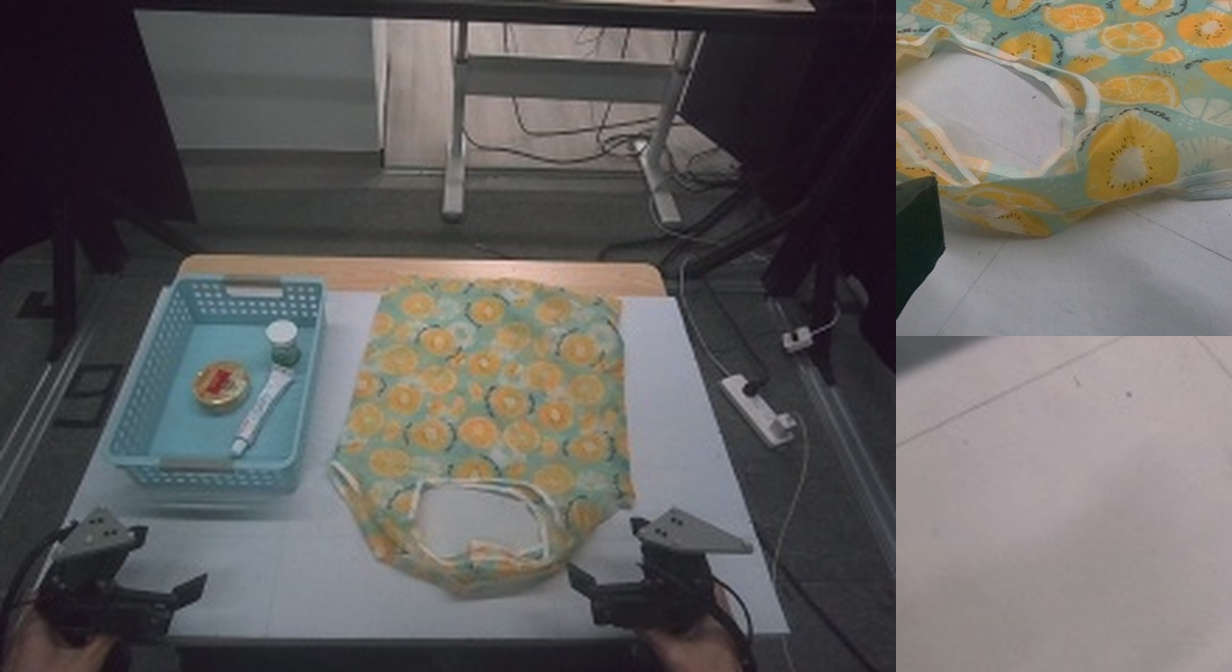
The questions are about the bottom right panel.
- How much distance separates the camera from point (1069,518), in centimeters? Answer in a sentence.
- Measured from the camera, point (1069,518) is 14.9 cm away.
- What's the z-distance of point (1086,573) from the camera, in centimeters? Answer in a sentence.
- Along the camera's viewing axis, point (1086,573) is 14.4 cm out.
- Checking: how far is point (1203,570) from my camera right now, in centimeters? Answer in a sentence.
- The camera is separated from point (1203,570) by 15.2 cm.
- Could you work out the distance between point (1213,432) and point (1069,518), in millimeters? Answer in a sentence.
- Point (1069,518) lies at a distance from point (1213,432) of about 50 mm.
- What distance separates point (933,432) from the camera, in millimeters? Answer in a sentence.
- Point (933,432) sits 150 mm from the camera.
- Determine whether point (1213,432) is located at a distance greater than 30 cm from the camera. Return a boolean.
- false
